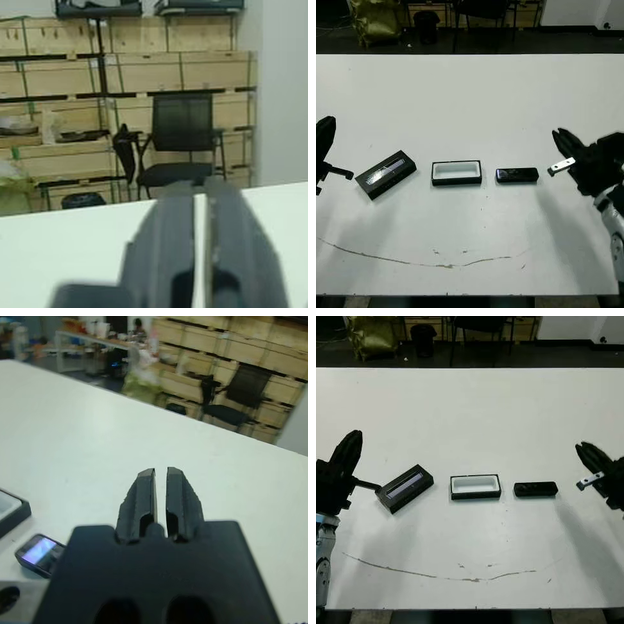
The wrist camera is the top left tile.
| measured depth of the spot at pixel 41,56 | 313 cm |
| sensor-to-spot at pixel 26,100 distance | 303 cm |
| depth difference (the spot at pixel 109,98 farther than the spot at pixel 115,143) | 45 cm |
| Euclidean the spot at pixel 109,257–the spot at pixel 203,161 | 225 cm |
| the spot at pixel 203,161/the spot at pixel 109,257 closer to camera | the spot at pixel 109,257 |
| the spot at pixel 37,68 range from camera | 304 cm |
